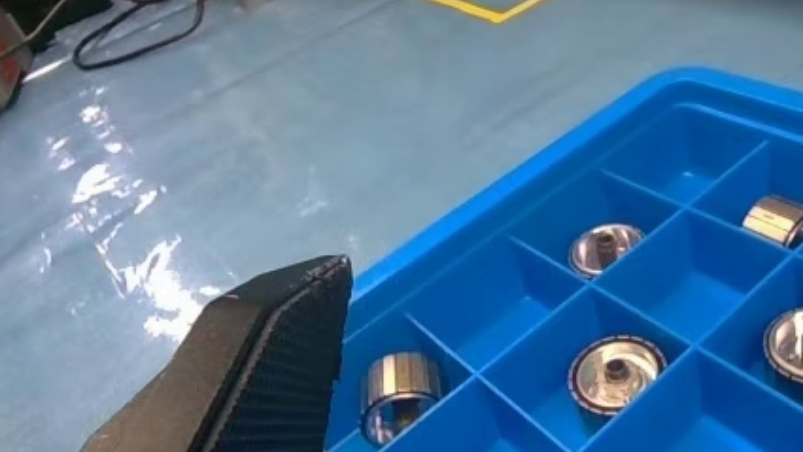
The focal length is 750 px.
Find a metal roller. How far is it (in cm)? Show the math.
Location: (399, 388)
Edge pixels: (361, 425), (429, 357)
Apparent size = sqrt((429 - 361)**2 + (425 - 357)**2) = 96 px
Real size ~ 3.4 cm
Distance from the camera = focal length * real size / apparent size = 750 * 3.4 / 96 = 26.6 cm
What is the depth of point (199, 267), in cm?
43.9
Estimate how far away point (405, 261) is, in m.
0.291
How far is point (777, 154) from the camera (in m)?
0.327
